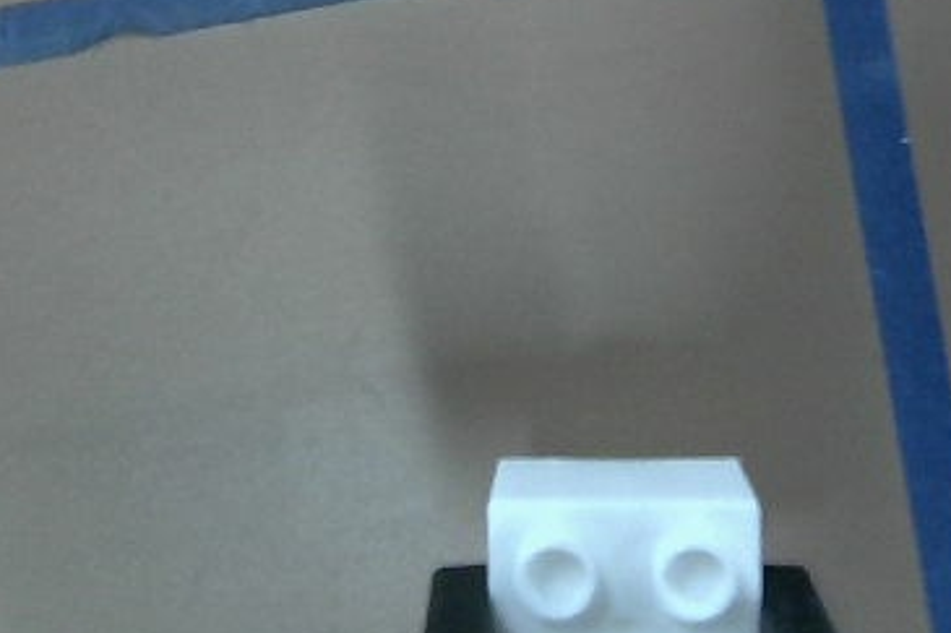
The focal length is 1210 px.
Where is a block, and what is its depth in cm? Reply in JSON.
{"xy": [626, 561], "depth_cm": 14.6}
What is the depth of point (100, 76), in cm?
21.5
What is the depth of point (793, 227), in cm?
20.8
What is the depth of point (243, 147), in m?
0.215
